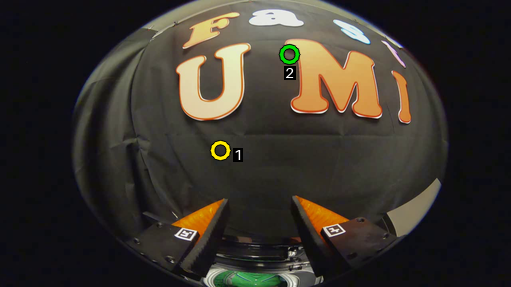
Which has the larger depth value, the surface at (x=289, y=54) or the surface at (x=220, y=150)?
surface at (x=220, y=150)

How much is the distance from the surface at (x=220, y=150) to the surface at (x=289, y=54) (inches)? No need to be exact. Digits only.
18

